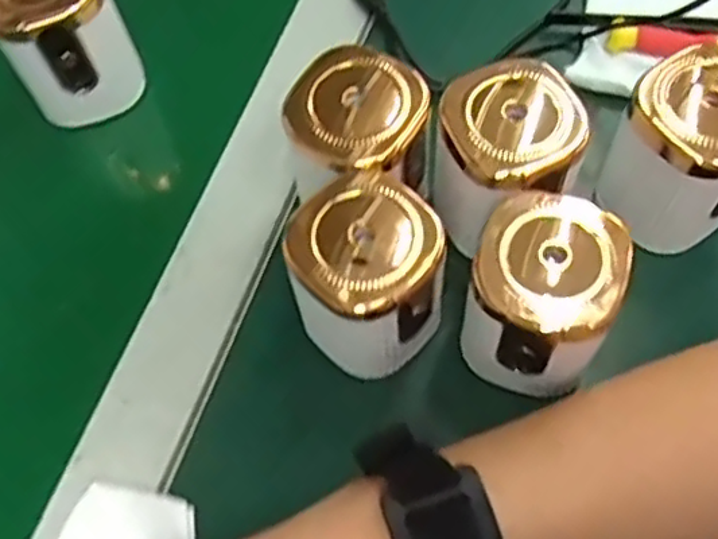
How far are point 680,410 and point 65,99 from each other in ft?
1.011

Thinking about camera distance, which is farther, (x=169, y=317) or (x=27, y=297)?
(x=27, y=297)

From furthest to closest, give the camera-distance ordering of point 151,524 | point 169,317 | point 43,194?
point 43,194 → point 169,317 → point 151,524

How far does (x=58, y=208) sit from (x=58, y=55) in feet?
0.381

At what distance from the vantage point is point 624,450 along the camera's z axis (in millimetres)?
272

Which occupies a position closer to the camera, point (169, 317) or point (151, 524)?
point (151, 524)

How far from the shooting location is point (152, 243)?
477mm

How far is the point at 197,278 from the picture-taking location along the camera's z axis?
36.2cm

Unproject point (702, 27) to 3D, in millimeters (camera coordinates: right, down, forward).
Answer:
(172, -121, 398)

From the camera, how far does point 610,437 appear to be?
273mm

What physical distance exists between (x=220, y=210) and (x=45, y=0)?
0.121m

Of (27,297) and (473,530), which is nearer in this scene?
(473,530)

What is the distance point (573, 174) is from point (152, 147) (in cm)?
27.2

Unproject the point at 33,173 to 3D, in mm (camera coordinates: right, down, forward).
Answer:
(-184, -54, 454)

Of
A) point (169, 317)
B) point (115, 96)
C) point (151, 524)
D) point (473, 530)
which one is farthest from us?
point (115, 96)

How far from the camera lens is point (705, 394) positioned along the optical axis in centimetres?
27.2

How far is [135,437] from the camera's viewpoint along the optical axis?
0.338m

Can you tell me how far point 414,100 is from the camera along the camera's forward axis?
31.2 cm

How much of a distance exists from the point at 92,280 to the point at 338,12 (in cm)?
20.9

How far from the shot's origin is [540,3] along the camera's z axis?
46.8 cm

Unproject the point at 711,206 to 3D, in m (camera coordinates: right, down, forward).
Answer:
(0.145, -0.026, 0.327)

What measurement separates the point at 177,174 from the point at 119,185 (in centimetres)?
3.7

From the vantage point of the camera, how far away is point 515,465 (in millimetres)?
278
